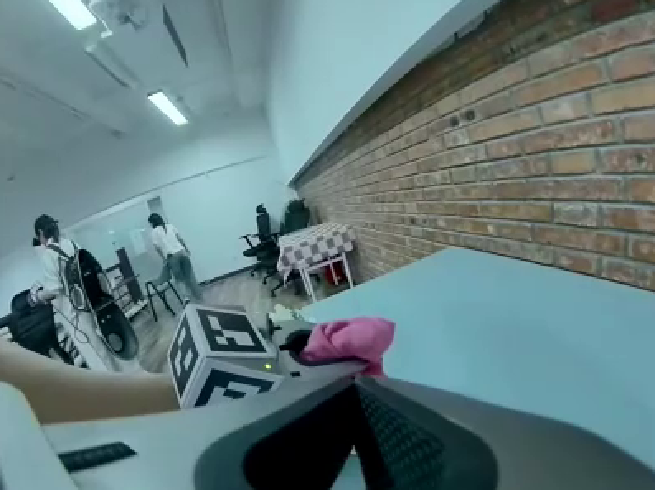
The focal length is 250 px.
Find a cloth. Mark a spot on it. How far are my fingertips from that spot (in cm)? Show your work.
Where the fingertips would meet: pixel (346, 361), depth: about 10.7 cm
Cloth: pixel (363, 339), depth: about 26.2 cm
Forward = object depth - fingertip depth = 26.2 - 10.7 = 15.5 cm
Right of the fingertips: about 0.9 cm
Down from the fingertips: about 5.1 cm
Distance = sqrt(forward^2 + right^2 + down^2) = sqrt(15.5^2 + 0.9^2 + 5.1^2) = 16.3 cm
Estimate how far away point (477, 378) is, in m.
0.336
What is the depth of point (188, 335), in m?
0.164
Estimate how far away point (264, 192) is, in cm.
425.0
